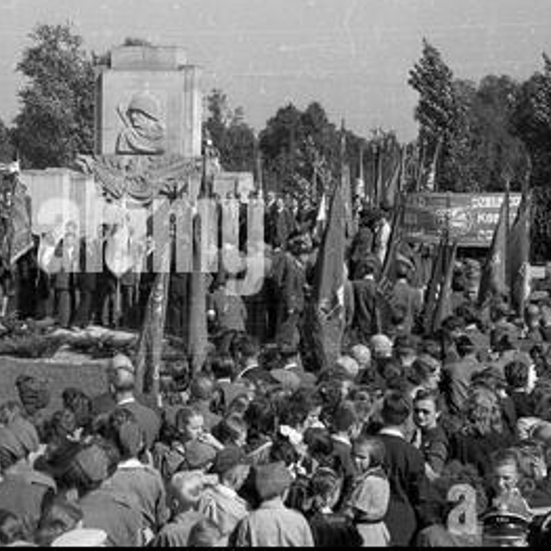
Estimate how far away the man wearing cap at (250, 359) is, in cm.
1146.1
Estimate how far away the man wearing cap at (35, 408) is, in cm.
961.7
